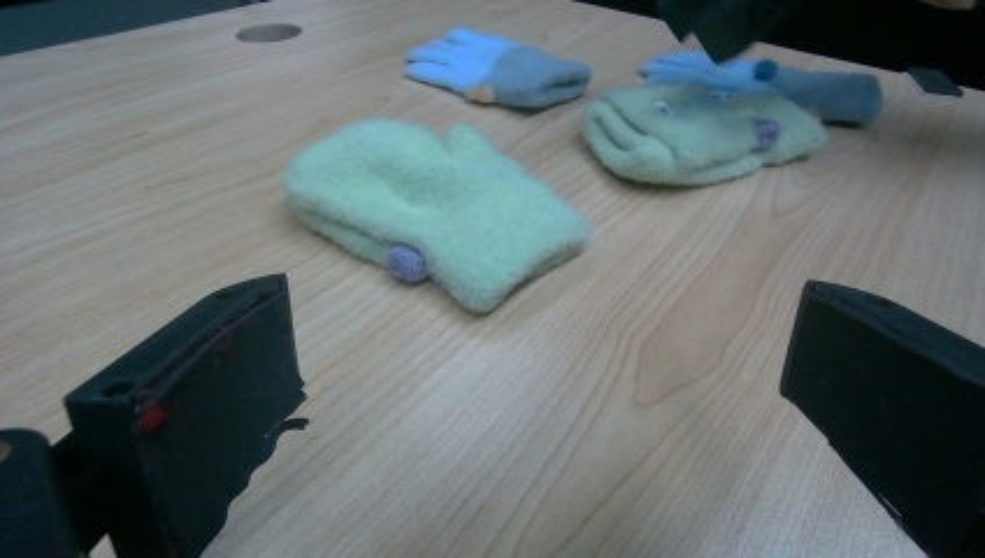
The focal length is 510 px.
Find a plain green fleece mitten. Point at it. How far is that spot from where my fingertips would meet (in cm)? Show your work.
Where the fingertips would meet: pixel (535, 312), depth ≈ 11.4 cm
Plain green fleece mitten: pixel (435, 210), depth ≈ 18.9 cm
Forward = object depth − fingertip depth = 18.9 − 11.4 = 7.5 cm
Right of the fingertips ≈ -3.1 cm
Down from the fingertips ≈ -3.3 cm
Total distance = √(forward² + right² + down²) = √(7.5² + (-3.1)² + (-3.3)²) = 8.8 cm
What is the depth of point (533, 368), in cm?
15.5
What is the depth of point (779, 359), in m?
0.159
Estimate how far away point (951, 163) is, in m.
0.259
